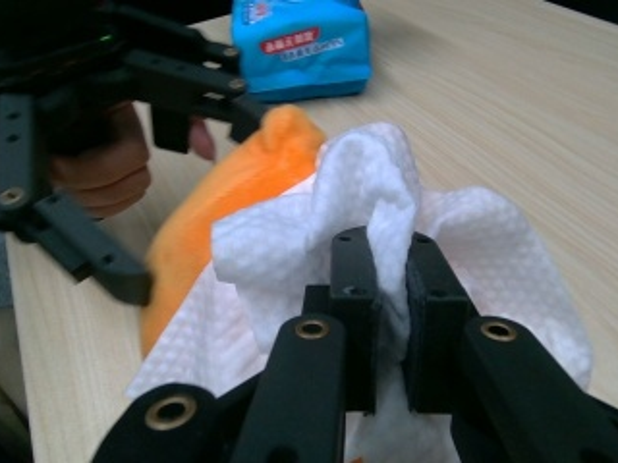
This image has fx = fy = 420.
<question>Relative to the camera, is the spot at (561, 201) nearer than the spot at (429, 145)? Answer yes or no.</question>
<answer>Yes</answer>
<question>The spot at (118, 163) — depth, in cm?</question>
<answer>20.3 cm</answer>
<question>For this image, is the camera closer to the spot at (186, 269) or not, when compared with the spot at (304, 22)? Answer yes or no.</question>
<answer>Yes</answer>
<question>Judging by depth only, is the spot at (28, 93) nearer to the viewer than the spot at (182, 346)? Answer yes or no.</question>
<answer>No</answer>
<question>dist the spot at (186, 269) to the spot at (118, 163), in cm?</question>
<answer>10.2 cm</answer>
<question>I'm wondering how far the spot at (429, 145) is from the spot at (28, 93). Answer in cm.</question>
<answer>24.8 cm</answer>
